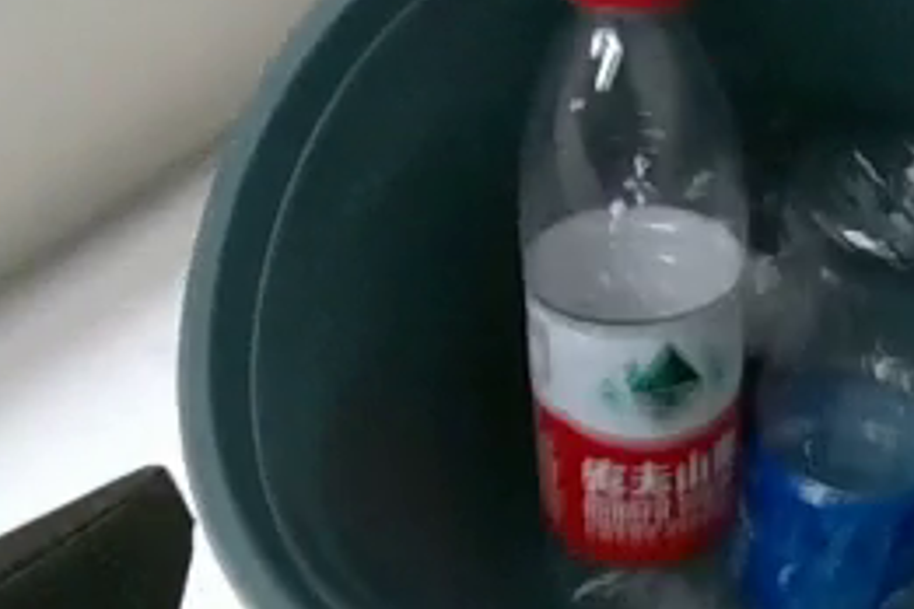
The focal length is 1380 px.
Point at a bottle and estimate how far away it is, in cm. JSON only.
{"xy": [632, 169], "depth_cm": 35.9}
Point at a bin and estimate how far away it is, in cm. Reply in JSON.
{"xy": [873, 1], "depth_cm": 35.2}
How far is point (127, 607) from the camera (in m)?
0.13
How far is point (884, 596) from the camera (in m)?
0.42
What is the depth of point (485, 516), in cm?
42.8
